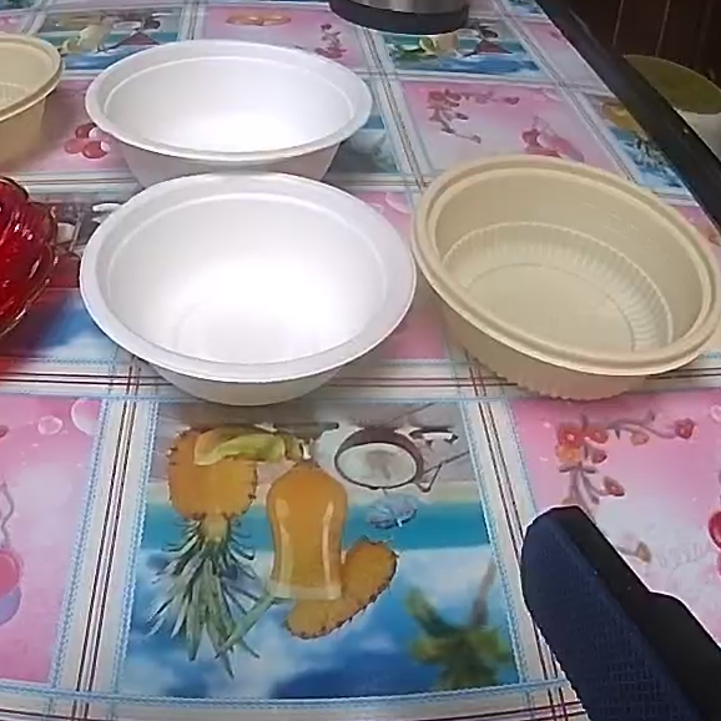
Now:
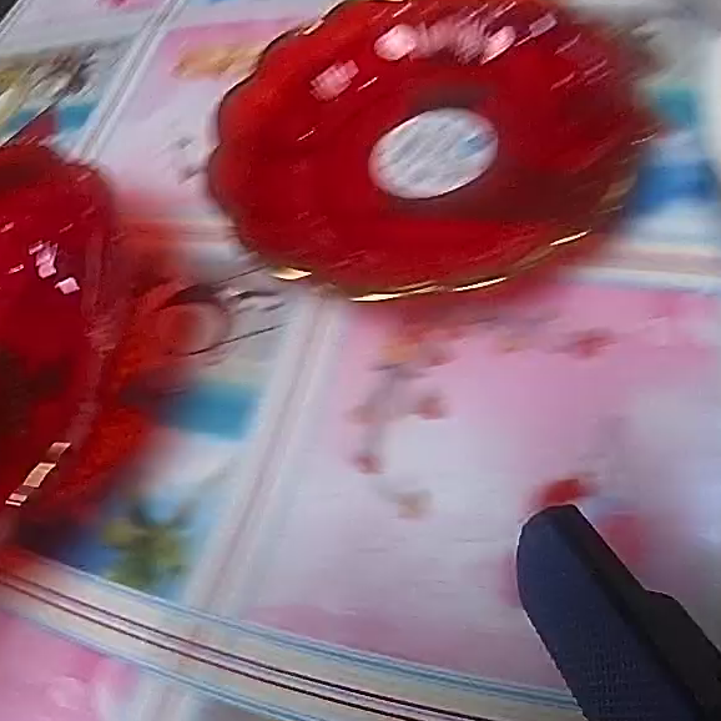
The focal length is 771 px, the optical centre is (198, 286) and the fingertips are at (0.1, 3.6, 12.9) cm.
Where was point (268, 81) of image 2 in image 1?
out of view
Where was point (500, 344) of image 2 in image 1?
out of view
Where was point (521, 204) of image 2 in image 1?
out of view
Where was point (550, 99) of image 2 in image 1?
out of view
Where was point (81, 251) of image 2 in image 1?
out of view
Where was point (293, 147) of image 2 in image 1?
out of view
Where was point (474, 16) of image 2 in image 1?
out of view
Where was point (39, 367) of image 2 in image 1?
out of view
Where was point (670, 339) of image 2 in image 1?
[57, 430]
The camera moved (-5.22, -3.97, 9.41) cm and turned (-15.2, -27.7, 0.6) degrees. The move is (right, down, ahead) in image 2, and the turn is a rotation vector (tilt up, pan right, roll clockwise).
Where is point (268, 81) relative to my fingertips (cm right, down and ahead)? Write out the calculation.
Match in image 1: out of view, so can't triangulate
Depth ≈ 30.7 cm
Right of the camera ≈ 2.9 cm
Down from the camera ≈ -8.4 cm
Offset = (right, down, depth) - fingertips = (2.9, -8.4, 30.7) - (0.1, 3.6, 12.9) = (2.8, -12.0, 17.8) cm
Between the fingers? no
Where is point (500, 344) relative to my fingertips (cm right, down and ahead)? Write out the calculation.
Match in image 1: out of view, so can't triangulate
Depth ≈ 22.5 cm
Right of the camera ≈ 9.3 cm
Down from the camera ≈ 1.8 cm
Offset = (right, down, depth) - fingertips = (9.3, 1.8, 22.5) - (0.1, 3.6, 12.9) = (9.2, -1.8, 9.6) cm
Between the fingers? no
